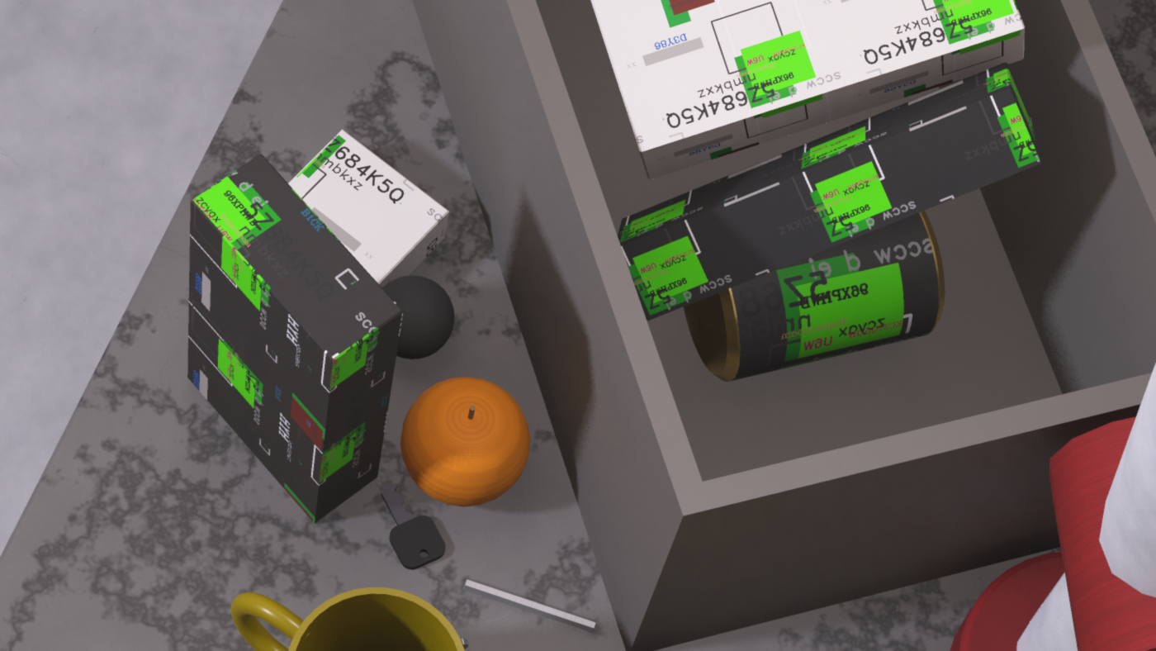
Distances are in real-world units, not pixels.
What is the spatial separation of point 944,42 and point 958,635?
0.906 ft

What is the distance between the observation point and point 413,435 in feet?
4.636

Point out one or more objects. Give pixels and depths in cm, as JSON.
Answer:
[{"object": "box", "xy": [289, 337], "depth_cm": 130.3}]

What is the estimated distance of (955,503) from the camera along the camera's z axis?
4.483 ft

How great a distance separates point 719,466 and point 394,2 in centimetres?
29.6

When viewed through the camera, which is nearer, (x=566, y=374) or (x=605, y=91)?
(x=566, y=374)

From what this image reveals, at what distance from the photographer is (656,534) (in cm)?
132.2

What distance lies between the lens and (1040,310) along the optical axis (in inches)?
59.47

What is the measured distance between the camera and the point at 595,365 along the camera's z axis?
1361mm

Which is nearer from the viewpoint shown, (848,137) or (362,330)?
(362,330)

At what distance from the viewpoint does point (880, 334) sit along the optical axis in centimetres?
146.1

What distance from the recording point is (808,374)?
149.6cm

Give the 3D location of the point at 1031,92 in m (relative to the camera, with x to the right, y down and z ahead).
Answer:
(0.215, -0.110, 1.463)

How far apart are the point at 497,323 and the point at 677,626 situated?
0.183 meters

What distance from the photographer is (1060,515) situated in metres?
1.295

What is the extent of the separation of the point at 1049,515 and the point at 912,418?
0.320 ft

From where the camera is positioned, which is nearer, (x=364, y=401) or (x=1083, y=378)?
(x=364, y=401)

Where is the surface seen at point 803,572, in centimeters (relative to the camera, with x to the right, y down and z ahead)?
(10.1, 11.1, 139.0)
